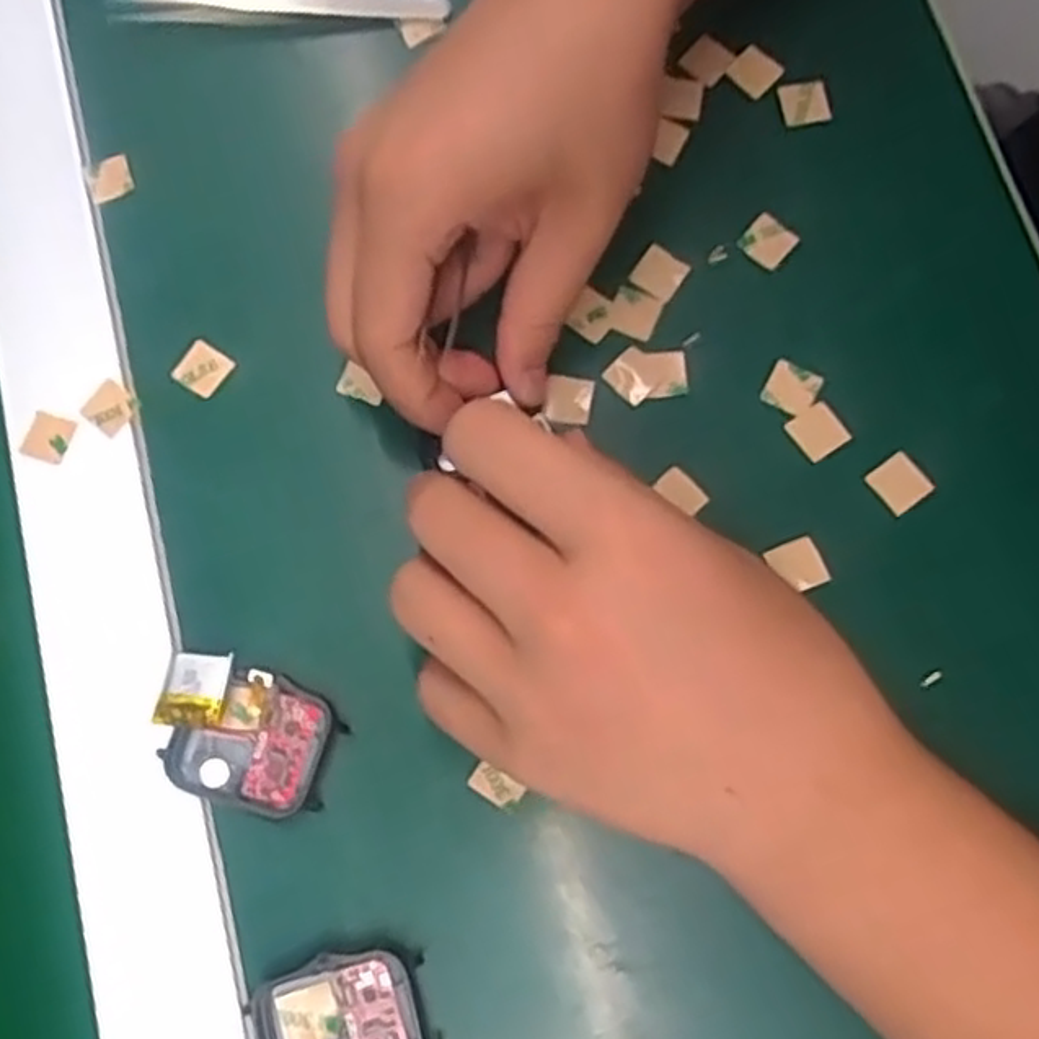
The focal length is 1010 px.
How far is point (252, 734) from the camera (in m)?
0.277
